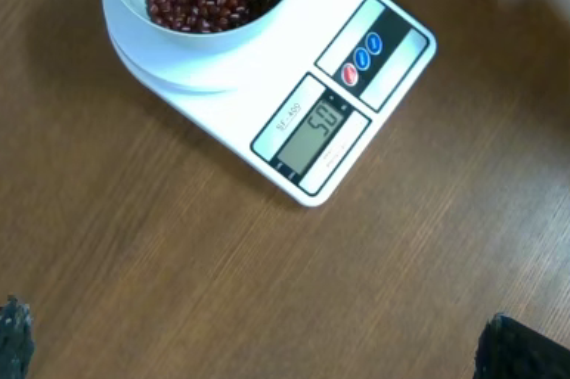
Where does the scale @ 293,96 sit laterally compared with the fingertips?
21 mm to the right.
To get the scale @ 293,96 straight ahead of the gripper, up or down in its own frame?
Down.
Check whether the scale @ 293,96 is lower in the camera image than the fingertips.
No.
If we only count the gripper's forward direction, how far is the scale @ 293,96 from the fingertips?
243 mm forward.
